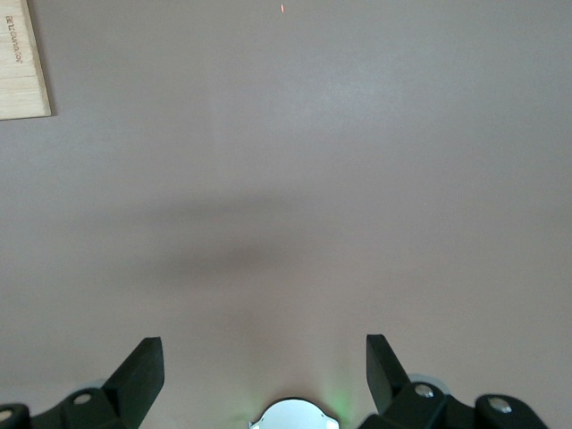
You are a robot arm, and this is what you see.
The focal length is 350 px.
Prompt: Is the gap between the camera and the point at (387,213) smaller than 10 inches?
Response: nope

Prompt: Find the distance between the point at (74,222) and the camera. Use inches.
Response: around 25.2 inches

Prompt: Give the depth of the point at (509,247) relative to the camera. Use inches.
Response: around 25.2 inches

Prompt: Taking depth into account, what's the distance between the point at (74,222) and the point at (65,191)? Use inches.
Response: around 2.3 inches

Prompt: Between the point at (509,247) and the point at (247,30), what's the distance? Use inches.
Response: around 23.9 inches

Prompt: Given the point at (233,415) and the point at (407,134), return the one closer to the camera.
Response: the point at (407,134)

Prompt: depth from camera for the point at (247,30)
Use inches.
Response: around 22.3 inches

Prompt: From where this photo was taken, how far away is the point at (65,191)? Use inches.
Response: around 24.7 inches

